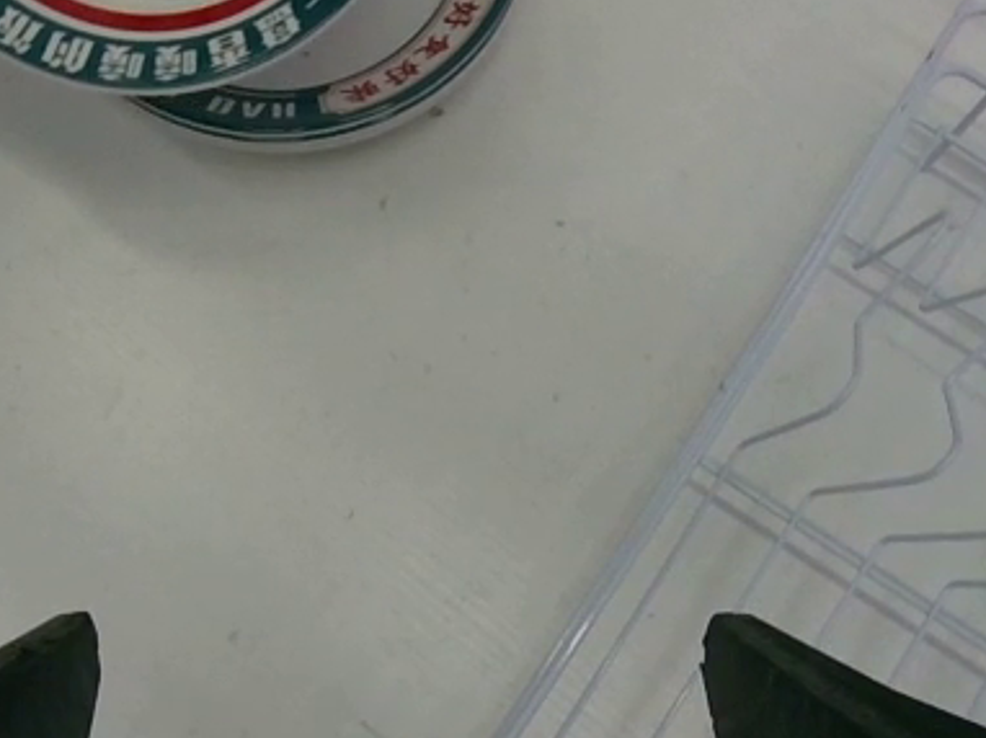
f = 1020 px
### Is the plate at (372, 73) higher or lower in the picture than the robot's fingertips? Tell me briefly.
The plate at (372, 73) is higher in the picture.

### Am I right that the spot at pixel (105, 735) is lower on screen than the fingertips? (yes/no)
Yes.

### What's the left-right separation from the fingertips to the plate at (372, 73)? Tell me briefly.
Roughly 1.0 centimetres to the left for the plate at (372, 73).

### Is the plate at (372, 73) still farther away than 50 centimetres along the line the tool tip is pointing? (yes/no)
no

